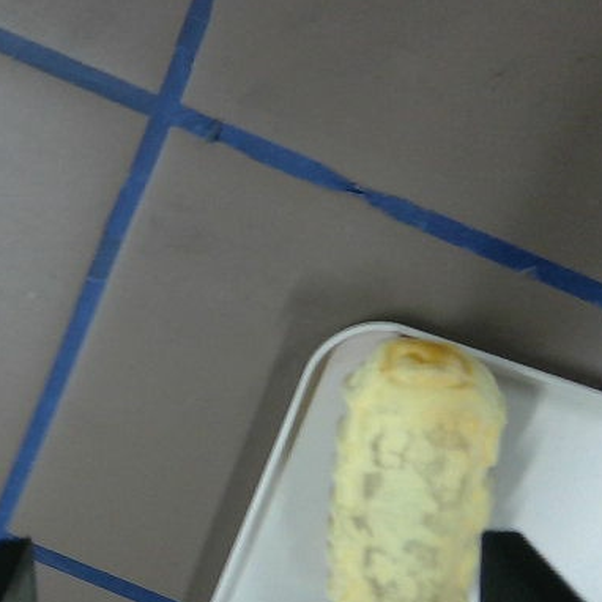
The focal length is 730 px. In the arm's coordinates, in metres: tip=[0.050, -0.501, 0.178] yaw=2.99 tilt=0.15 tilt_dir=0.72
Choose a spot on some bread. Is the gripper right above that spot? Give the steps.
Bread: at (421, 427)
Going straight down, the gripper lands at: (261, 321)
Error right in the picture ≈ 0.063 m
Error up in the picture ≈ -0.031 m
Picture right, in the arm's axes = (cos(yaw), sin(yaw)) = (cos(2.99), sin(2.99)) = (-0.989, 0.151)
Picture up, in the arm's axes = (-sin(yaw), cos(yaw)) = (-0.151, -0.989)
Move = error right × picture right + error up × picture up = 0.063 × (-0.989, 0.151) + (-0.031) × (-0.151, -0.989) = (-0.058, 0.040) m
Goal = tip + move = (0.050, -0.501) + (-0.058, 0.040) = (-0.008, -0.461) m
Distance to move = √((-0.058)² + 0.040²) = 0.070 m
Lined up (within 0.02 m)? 0.070 ≥ 0.02, so no
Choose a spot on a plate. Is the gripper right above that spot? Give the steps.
Plate: at (596, 475)
Going straight down, the gripper lands at: (261, 321)
Error right in the picture ≈ 0.155 m
Error up in the picture ≈ -0.074 m
Picture right, in the arm's axes = (cos(yaw), sin(yaw)) = (cos(2.99), sin(2.99)) = (-0.989, 0.151)
Picture up, in the arm's axes = (-sin(yaw), cos(yaw)) = (-0.151, -0.989)
Move = error right × picture right + error up × picture up = 0.155 × (-0.989, 0.151) + (-0.074) × (-0.151, -0.989) = (-0.142, 0.097) m
Goal = tip + move = (0.050, -0.501) + (-0.142, 0.097) = (-0.092, -0.404) m
Distance to move = √((-0.142)² + 0.097²) = 0.172 m
Lined up (within 0.02 m)? 0.172 ≥ 0.02, so no
